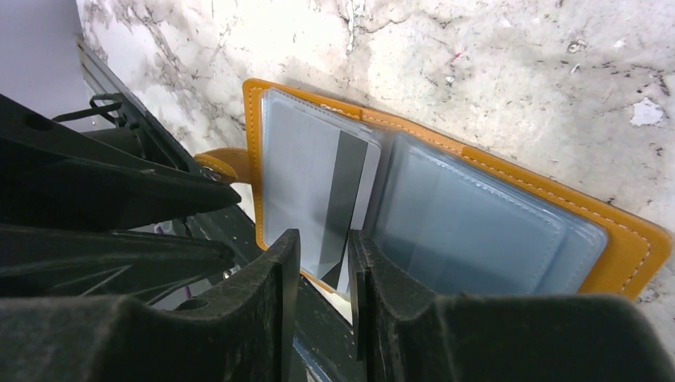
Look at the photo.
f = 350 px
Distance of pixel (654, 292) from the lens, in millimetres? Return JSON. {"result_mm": 89}
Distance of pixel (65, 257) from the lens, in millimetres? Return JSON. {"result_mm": 117}
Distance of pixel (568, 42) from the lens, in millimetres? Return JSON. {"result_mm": 89}
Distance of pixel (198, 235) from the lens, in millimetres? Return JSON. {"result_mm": 342}
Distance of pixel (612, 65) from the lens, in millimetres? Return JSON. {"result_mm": 83}
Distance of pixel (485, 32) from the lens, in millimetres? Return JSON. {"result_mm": 103}
